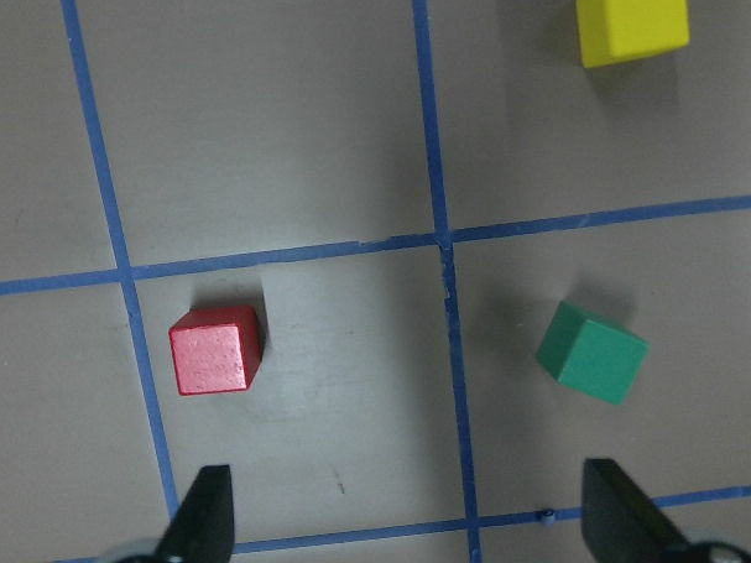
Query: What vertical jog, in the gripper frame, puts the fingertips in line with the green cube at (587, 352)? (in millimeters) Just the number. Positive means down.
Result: 24
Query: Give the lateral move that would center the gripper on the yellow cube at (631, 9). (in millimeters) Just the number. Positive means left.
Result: -155
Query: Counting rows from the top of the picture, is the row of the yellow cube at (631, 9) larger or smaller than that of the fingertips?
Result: smaller
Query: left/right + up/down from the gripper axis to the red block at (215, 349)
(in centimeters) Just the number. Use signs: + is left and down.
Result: (11.0, 2.2)
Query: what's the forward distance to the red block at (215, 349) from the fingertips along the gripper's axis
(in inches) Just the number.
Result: 9.0
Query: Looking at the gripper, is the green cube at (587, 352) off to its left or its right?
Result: right
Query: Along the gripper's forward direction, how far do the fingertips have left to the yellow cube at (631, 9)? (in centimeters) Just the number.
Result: 21.0
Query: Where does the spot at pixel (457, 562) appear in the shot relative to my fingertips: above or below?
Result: below
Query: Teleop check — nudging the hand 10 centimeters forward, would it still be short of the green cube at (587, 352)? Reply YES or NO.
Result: YES
